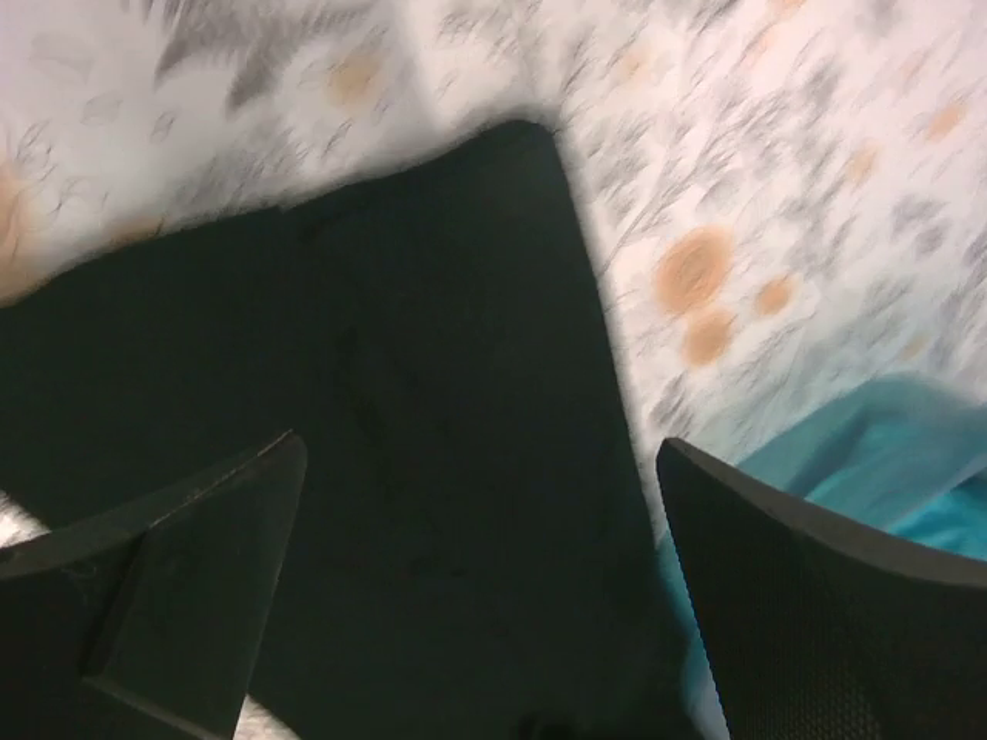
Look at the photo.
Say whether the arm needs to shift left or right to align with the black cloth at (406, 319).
left
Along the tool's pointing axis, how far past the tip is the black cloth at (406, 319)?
3.1 in
